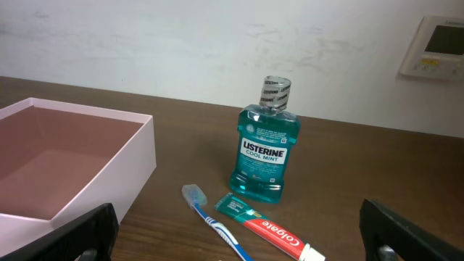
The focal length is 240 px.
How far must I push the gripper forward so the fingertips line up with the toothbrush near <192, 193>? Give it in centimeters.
Around 19.0 cm to go.

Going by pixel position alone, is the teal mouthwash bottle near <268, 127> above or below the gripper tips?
The teal mouthwash bottle near <268, 127> appears above the gripper tips in the photo.

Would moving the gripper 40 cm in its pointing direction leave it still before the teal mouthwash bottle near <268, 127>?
no

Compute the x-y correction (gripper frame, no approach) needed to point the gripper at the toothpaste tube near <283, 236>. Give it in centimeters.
The alignment correction needed for the toothpaste tube near <283, 236> in the tool frame is 6.0 cm to the right and 15.2 cm down.

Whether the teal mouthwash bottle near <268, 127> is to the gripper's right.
yes

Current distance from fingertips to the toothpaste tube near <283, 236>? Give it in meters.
I'd put it at 0.204 m.

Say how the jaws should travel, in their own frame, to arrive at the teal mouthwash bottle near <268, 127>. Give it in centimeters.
Shift 4.5 cm to the right, 4.3 cm down and 18.3 cm forward.

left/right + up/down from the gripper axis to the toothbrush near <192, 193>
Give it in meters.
To line the gripper up with the toothbrush near <192, 193> in its own frame, it should move 0.054 m to the left and 0.146 m down.

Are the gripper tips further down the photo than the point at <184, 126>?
Yes.

